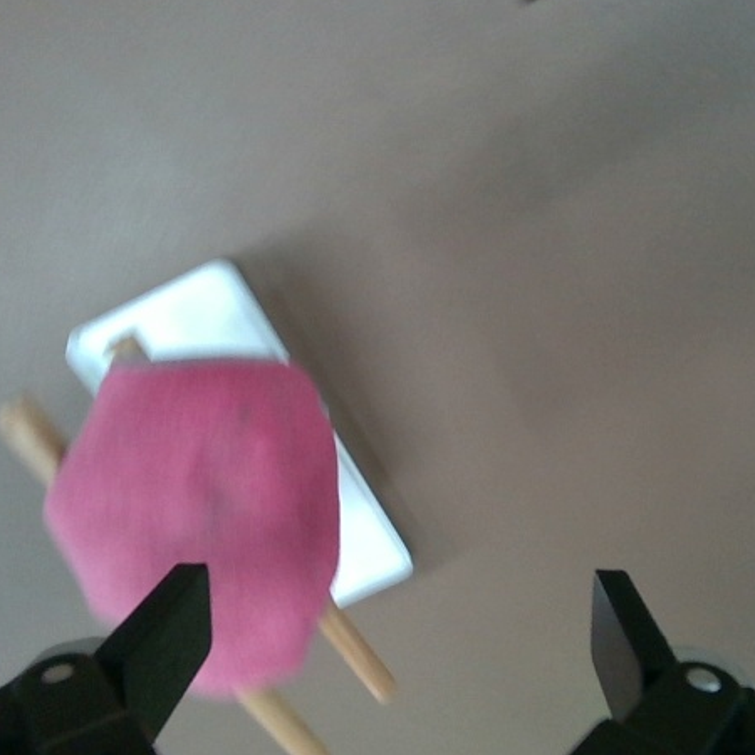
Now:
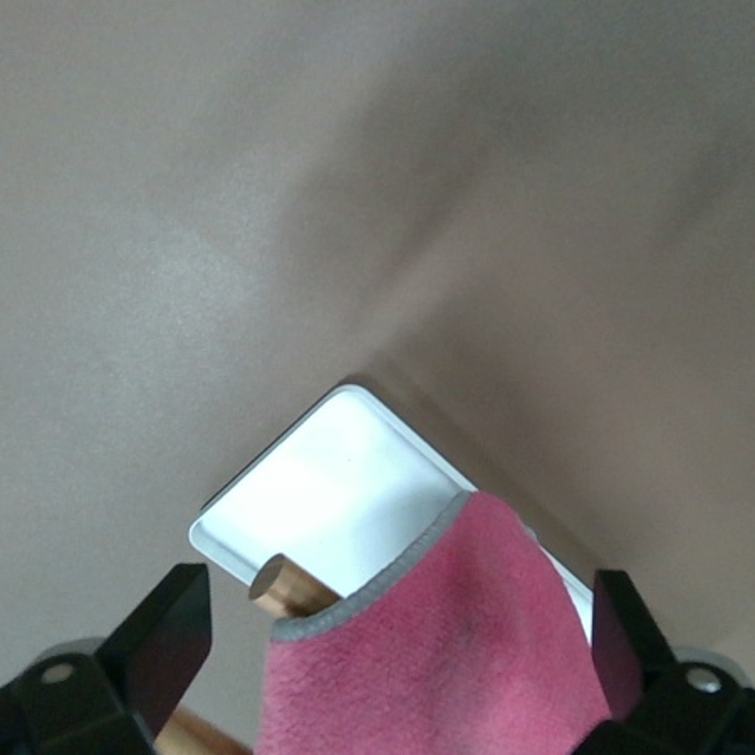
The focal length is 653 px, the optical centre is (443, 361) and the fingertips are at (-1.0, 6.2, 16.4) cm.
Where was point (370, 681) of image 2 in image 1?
[167, 409]
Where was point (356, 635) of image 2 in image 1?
[165, 377]
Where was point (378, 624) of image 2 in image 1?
[178, 381]
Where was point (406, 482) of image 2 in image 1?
[244, 348]
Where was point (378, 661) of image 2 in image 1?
[171, 404]
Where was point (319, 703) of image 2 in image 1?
[126, 417]
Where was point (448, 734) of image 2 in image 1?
[210, 470]
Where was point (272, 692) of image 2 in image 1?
[99, 399]
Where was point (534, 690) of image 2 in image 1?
[280, 478]
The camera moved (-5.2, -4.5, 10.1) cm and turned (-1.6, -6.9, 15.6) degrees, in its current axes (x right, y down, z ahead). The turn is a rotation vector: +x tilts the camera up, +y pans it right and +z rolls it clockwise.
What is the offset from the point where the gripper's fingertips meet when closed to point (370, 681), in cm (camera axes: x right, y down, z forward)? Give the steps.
Match in image 1: (167, 409)
Lens distortion: small
Without the rotation = (167, 409) rotated by (1.6, 6.9, -15.6) degrees = (275, 448)
Disparity in y = 448 - 681 = -233 px
Pixels from centre = 448 - 361 = 87 px
Depth = (focal length · move down - pixels from centre · move ahead) / disparity = (653 · (-4.5) - 87 · 10.1) / (-233) = (-2938.5 - 878.7) / (-233) = -3817.2 / (-233) = 16.4 cm
Right of the camera = (x - centre x) · depth / focal length = (370 - 443) · 16.4 / 653 = -1.8 cm
Down from the camera = (y - centre y) · depth / focal length = (681 - 361) · 16.4 / 653 = 8.0 cm
From the fingertips = (right, down, depth) - fingertips = (-1.8, 8.0, 16.4) - (-1.0, 6.2, 16.4) = (-0.8, 1.8, 0.0) cm
Between the fingers? no
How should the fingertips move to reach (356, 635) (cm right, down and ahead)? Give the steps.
Match in image 1: (165, 377)
Lens distortion: small
Without the rotation = (165, 377) rotated by (1.6, 6.9, -15.6) degrees = (265, 419)
Disparity in y = 419 - 635 = -216 px
Pixels from centre = 419 - 361 = 58 px
Depth = (focal length · move down - pixels from centre · move ahead) / disparity = (653 · (-4.5) - 58 · 10.1) / (-216) = (-2938.5 - 585.8) / (-216) = -3524.3 / (-216) = 16.3 cm
Right of the camera = (x - centre x) · depth / focal length = (356 - 443) · 16.3 / 653 = -2.2 cm
Down from the camera = (y - centre y) · depth / focal length = (635 - 361) · 16.3 / 653 = 6.8 cm
From the fingertips = (right, down, depth) - fingertips = (-2.2, 6.8, 16.3) - (-1.0, 6.2, 16.4) = (-1.2, 0.6, -0.1) cm
Between the fingers? yes
